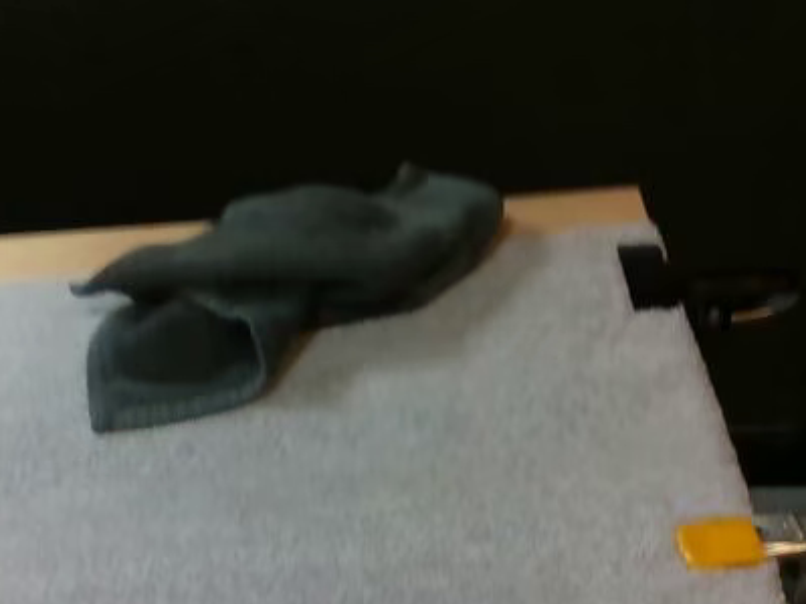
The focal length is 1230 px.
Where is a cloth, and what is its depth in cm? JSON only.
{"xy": [297, 259], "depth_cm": 67.9}
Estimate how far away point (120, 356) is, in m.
0.663
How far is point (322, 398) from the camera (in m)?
0.674
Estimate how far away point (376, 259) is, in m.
0.693
